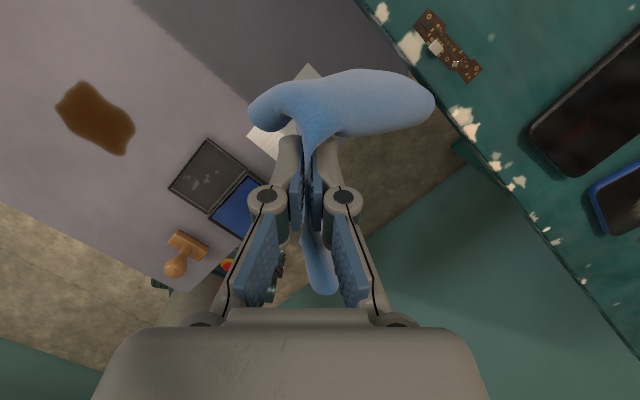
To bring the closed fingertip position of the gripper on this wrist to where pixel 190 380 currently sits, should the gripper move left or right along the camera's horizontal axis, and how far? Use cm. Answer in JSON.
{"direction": "left", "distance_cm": 1.6}

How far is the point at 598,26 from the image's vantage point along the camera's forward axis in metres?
0.18

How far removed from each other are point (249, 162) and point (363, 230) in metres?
0.87

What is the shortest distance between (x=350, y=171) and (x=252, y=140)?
0.70 m

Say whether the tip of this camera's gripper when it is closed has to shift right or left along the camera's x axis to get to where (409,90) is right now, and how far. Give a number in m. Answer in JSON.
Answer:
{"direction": "right", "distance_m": 0.065}

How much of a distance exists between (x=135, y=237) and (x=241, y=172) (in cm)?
23.6

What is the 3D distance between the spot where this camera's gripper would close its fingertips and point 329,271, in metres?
0.05

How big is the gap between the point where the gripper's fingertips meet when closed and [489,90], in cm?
16.0

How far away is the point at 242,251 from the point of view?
8.4 centimetres

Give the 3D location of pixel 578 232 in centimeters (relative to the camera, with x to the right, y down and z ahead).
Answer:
(25.7, 3.2, 27.1)

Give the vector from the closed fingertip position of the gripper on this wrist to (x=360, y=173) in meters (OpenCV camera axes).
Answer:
(0.163, -0.088, 0.917)

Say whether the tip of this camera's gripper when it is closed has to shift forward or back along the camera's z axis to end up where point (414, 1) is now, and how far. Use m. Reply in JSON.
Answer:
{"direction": "forward", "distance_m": 0.036}

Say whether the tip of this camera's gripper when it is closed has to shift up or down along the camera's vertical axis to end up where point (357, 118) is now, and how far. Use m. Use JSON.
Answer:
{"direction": "up", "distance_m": 0.025}

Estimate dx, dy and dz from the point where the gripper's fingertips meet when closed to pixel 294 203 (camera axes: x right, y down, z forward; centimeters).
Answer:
(-0.4, 1.6, -2.6)

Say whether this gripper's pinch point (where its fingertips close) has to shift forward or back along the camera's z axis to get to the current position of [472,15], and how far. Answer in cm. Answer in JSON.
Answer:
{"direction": "forward", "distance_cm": 4.0}

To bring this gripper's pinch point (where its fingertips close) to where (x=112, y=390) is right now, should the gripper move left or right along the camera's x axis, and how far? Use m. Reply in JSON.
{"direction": "left", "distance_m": 0.029}

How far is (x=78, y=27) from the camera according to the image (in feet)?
1.02

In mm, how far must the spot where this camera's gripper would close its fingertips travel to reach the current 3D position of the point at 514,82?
175

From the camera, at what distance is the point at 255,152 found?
1.282ft

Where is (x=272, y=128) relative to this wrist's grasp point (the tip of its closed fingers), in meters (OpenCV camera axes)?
(-0.022, -0.027, 0.024)
